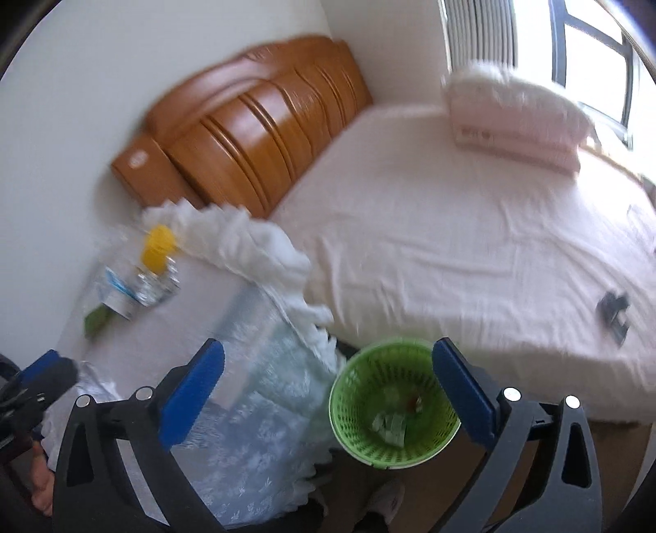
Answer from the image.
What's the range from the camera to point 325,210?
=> approx. 82.8 cm
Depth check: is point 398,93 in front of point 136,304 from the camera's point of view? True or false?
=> false
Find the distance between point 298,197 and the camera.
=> approx. 90.7 cm
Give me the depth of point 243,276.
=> approx. 31.3 cm
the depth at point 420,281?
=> approx. 59.0 cm
